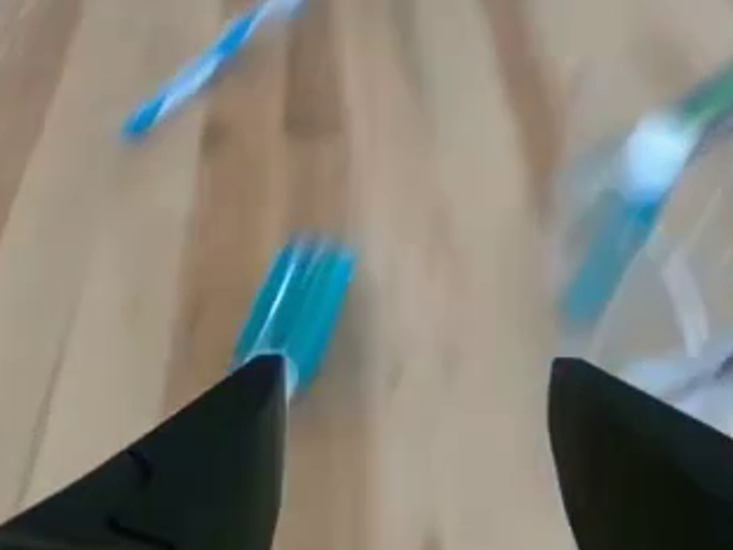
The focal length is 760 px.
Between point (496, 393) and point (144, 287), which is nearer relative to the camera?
point (496, 393)

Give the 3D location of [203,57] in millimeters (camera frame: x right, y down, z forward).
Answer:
(-98, -130, 451)

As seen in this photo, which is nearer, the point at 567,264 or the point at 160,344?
the point at 160,344

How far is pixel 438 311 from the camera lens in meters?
0.35

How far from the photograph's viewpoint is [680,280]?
0.37 m

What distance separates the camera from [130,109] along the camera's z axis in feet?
1.40

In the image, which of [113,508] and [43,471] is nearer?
[113,508]

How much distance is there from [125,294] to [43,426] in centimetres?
6.9

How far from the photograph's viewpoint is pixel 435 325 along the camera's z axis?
0.34 m

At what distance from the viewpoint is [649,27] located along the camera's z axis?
52.2 cm

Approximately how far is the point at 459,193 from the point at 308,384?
0.14 m

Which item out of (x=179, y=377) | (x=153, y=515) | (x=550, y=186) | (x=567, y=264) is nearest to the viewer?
(x=153, y=515)

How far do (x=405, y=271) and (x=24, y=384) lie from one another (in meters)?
0.17

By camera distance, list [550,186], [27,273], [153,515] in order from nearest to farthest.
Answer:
[153,515] → [27,273] → [550,186]

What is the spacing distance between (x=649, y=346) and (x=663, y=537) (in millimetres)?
283

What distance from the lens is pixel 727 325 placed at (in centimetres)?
35.4

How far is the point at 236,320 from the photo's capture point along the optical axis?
1.100 feet

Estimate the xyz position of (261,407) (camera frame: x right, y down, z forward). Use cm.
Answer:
(-1.2, 1.5, 8.7)

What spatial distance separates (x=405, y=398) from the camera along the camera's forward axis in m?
0.32

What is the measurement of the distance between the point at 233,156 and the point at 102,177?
0.07 m

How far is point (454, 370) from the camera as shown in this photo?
32.7 cm

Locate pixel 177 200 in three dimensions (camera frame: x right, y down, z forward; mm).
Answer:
(-95, -37, 381)
